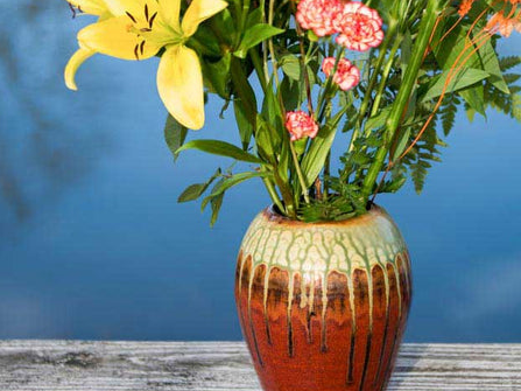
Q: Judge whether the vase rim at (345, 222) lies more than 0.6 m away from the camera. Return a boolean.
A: True
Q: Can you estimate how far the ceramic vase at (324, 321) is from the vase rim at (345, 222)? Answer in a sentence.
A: The distance is about 0.09 m.
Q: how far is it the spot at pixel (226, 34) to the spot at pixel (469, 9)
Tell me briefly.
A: Roughly 0.22 m in a straight line.
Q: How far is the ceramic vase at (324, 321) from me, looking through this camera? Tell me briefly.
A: Roughly 1.35 m from the viewpoint.
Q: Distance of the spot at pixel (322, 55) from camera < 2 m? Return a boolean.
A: True
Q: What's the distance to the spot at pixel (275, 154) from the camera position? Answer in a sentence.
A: It's 1.40 m away.
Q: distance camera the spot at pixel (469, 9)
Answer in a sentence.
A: It's 1.40 m away.
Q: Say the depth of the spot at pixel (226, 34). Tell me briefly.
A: Roughly 1.36 m.
